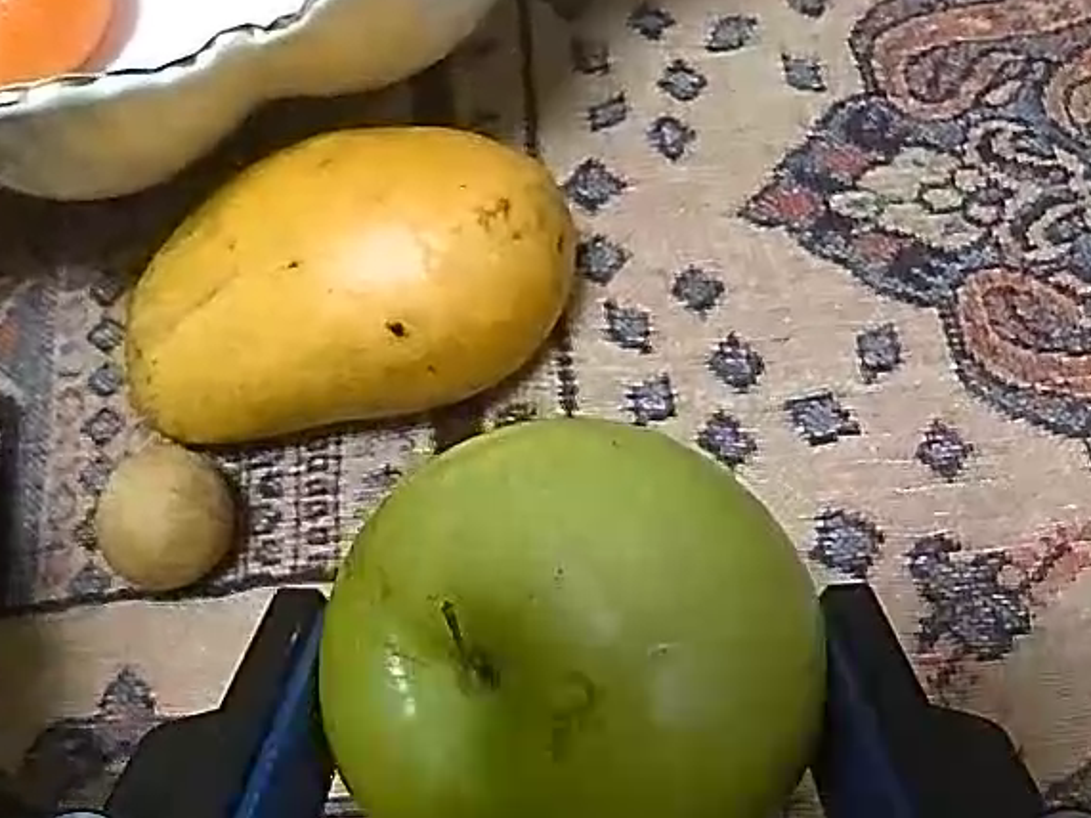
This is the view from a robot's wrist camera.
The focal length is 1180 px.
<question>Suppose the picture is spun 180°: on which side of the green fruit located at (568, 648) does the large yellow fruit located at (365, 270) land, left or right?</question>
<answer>Right</answer>
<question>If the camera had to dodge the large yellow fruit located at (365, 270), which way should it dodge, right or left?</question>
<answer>Right</answer>
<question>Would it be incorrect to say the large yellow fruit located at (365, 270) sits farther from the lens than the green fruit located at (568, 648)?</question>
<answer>No</answer>
